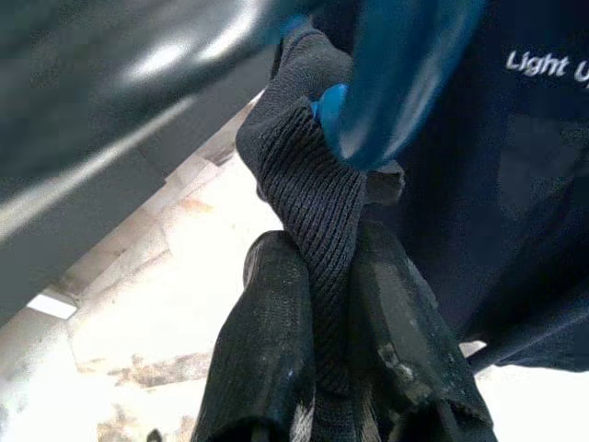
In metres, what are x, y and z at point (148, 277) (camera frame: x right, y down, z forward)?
(-0.368, 0.140, 0.911)

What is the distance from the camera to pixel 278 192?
7.7 centimetres

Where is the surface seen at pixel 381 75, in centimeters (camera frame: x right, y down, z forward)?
(1.3, -2.3, 6.0)

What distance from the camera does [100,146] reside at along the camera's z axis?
6.3cm

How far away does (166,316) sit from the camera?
2.828ft

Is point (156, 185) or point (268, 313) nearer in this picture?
point (268, 313)

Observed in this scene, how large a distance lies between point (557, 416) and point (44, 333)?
1088 millimetres

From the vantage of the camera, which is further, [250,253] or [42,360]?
[42,360]

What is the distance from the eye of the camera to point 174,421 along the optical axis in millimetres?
763

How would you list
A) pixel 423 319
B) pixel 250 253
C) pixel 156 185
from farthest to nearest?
pixel 156 185, pixel 250 253, pixel 423 319

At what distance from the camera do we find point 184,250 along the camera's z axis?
926mm

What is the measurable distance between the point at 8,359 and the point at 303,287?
1108mm

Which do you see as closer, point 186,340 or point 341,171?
point 341,171

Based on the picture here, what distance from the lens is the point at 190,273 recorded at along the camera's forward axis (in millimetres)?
898

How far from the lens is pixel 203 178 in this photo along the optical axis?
39.90 inches

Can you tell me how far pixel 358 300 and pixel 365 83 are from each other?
3.8cm

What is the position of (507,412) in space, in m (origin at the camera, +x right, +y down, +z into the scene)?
(0.369, 0.338, 0.657)

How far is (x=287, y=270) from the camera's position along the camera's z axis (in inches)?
2.78

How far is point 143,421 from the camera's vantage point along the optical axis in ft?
2.54

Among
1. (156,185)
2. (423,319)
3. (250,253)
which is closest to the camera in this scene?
(423,319)

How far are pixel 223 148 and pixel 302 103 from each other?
39.91 inches

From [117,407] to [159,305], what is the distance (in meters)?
0.23

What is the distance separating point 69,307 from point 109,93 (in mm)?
1005
